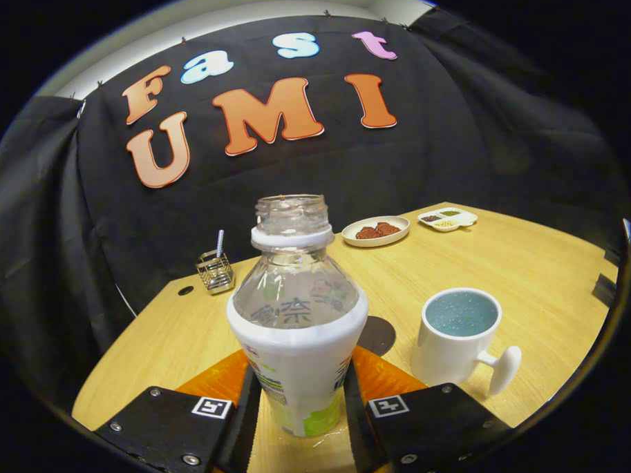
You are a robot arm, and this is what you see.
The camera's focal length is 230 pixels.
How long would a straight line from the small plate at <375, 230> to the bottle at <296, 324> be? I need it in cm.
52.6
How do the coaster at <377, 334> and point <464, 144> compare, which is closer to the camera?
coaster at <377, 334>
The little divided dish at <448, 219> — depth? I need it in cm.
53.6
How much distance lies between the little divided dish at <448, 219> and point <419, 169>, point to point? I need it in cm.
30.5
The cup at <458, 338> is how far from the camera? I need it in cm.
12.2
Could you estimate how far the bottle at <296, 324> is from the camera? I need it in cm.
7.4
